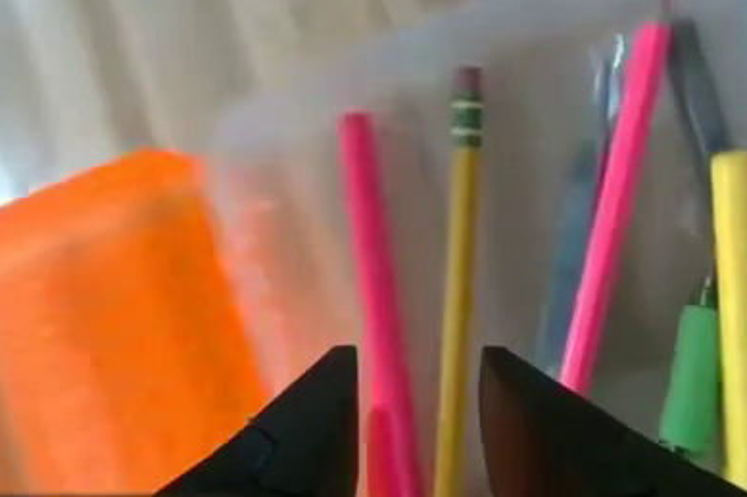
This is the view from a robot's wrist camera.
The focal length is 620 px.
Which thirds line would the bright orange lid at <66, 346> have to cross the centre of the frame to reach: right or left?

right

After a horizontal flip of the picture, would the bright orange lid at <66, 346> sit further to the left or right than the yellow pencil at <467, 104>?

right

